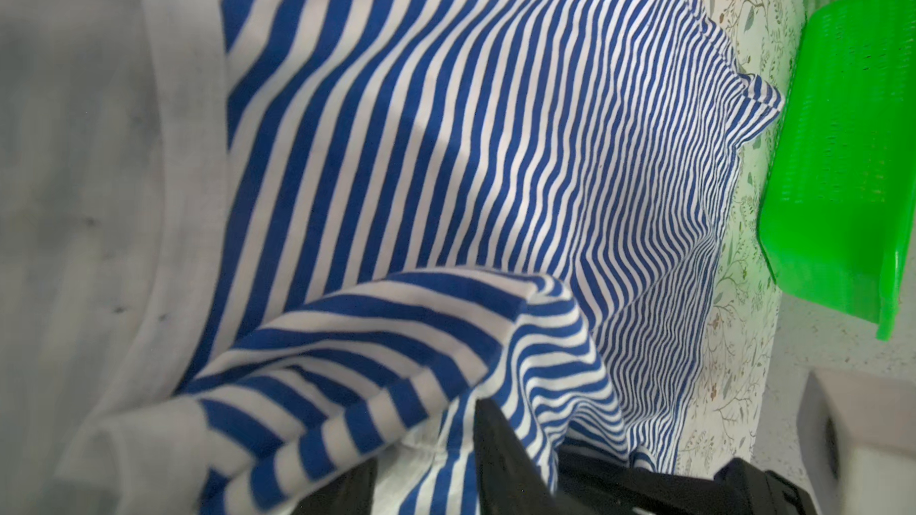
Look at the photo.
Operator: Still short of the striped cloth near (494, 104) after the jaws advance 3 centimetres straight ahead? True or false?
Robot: true
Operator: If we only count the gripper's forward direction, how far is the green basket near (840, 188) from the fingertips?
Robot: 23.3 centimetres
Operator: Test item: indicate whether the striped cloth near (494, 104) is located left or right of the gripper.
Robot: right
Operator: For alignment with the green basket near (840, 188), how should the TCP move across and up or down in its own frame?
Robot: 37.6 centimetres to the right; 2.6 centimetres down
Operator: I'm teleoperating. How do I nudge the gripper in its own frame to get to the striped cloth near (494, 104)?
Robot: 2.1 centimetres to the right; 6.8 centimetres up; 7.0 centimetres forward
